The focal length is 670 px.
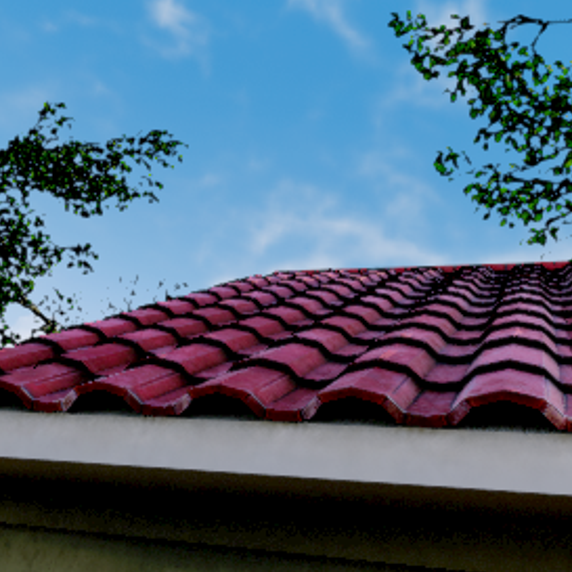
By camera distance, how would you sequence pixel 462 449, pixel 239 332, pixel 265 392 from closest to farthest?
pixel 462 449
pixel 265 392
pixel 239 332

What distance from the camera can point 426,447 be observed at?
2365 millimetres

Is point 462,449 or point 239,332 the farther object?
point 239,332

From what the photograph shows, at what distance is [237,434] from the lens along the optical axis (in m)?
2.64

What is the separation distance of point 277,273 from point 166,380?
4.91m

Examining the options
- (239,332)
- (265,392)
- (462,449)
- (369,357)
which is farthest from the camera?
(239,332)

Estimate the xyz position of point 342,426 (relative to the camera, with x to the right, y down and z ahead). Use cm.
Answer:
(22, 53, 251)

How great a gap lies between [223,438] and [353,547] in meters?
0.71

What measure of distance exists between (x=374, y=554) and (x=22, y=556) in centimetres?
169

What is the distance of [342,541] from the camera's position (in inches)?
109

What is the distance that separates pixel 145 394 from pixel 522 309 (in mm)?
2252

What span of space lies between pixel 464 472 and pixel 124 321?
3.09 m

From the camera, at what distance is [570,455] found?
2.19m

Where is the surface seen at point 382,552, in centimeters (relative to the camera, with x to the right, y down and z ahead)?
(40, 107, 270)

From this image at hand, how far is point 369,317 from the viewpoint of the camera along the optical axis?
4356mm

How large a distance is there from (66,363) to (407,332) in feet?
5.76

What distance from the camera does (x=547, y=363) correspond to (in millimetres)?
2801

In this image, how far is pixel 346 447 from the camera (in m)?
2.47

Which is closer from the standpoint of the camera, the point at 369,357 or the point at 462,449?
the point at 462,449

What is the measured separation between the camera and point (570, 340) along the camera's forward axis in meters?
3.41

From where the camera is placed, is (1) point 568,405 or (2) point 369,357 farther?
(2) point 369,357

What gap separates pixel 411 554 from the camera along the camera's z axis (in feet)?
8.71

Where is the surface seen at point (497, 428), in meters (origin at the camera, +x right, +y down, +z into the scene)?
(0.76, 0.50, 2.34)
